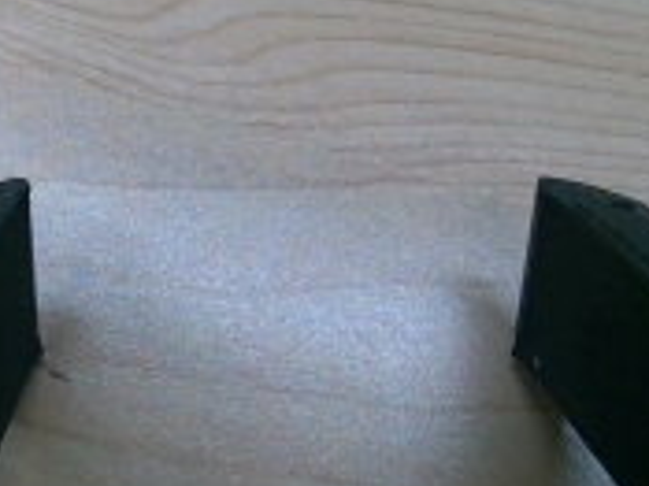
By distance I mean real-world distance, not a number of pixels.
[request] For the log: distance between the point at (x=53, y=94) and the point at (x=101, y=387)? A rough figure will do.
[reply] Around 5 cm
[request] For the log: distance between the point at (x=283, y=476) and the point at (x=376, y=20)? A rough figure will do.
[reply] Around 7 cm
[request] For the log: distance between the point at (x=621, y=346) and the point at (x=257, y=124)? A rough figure will do.
[reply] Around 6 cm
[request] please estimate depth for the point at (x=172, y=473)
A rough figure will do.
[reply] Around 10 cm
